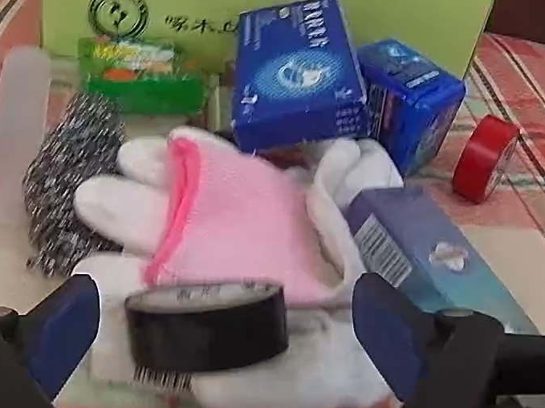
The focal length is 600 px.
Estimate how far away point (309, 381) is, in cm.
16.4
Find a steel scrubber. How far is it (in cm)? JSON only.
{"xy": [74, 183], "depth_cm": 21.2}
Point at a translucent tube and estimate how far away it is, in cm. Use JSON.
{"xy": [14, 135], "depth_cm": 27.9}
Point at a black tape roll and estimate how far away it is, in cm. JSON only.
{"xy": [206, 327], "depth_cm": 13.5}
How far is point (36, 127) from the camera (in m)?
0.29
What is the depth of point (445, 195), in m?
0.30
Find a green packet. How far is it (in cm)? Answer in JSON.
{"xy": [142, 78], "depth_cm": 28.9}
